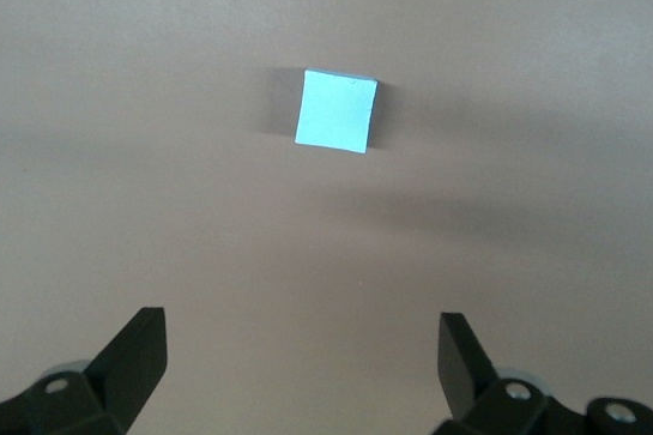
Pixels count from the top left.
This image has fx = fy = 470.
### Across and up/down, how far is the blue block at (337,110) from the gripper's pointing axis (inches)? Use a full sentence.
Aligning the claw with the blue block at (337,110) in the tool frame takes 0.6 inches right and 3.4 inches up.

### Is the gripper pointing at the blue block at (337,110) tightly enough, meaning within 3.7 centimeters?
no

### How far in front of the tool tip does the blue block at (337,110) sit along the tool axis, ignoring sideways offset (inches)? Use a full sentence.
The forward offset of the blue block at (337,110) from the gripper's fingertips along the approach axis is 8.6 inches.

